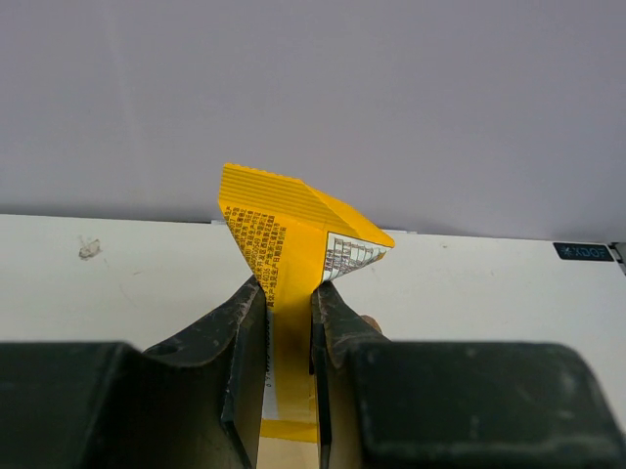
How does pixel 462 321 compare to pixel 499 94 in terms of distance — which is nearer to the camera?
pixel 499 94

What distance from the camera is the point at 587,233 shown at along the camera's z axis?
649mm

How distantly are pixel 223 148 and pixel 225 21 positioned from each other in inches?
5.81

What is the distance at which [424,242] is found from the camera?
1.968 ft

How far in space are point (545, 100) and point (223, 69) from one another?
0.346m

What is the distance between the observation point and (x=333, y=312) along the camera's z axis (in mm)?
102

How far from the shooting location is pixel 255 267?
0.128 m

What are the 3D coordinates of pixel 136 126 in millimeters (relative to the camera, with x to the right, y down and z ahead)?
(-183, -121, 414)

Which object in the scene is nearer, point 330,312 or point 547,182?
point 330,312

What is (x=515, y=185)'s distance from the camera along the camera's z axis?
534 mm

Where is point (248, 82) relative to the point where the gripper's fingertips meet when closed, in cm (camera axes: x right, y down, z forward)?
(-5.1, -17.1, 22.9)

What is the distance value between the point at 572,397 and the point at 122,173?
0.513 meters

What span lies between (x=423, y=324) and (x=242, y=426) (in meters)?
0.462

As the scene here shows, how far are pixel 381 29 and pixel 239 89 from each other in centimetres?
14.7

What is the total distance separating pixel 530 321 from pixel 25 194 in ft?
2.323

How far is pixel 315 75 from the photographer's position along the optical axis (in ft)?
1.236

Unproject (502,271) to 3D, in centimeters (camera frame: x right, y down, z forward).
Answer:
(30.7, 5.1, 59.6)

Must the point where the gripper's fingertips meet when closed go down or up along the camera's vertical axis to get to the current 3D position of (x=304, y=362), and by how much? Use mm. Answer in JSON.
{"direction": "down", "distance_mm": 27}

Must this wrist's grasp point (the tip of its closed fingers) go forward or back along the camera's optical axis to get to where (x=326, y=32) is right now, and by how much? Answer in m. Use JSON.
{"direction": "forward", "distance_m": 0.192}

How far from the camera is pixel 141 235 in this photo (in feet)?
1.698

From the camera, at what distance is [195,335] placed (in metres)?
0.085

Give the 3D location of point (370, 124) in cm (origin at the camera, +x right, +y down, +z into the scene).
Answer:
(7.3, -12.8, 43.3)

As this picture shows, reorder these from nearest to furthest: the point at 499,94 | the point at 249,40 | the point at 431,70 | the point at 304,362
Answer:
1. the point at 304,362
2. the point at 249,40
3. the point at 431,70
4. the point at 499,94

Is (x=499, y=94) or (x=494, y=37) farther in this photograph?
(x=499, y=94)

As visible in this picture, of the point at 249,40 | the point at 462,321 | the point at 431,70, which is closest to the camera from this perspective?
the point at 249,40

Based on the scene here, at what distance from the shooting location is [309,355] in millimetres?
135

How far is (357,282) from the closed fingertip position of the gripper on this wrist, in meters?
0.398
